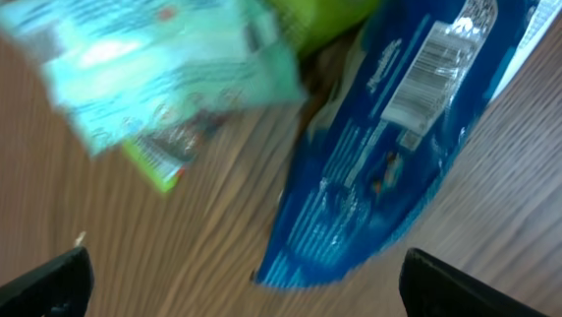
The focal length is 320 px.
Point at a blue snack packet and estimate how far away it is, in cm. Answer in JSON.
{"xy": [381, 143], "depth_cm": 13.2}
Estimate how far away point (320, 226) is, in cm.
15.4
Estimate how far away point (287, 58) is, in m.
0.136
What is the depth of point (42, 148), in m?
0.242
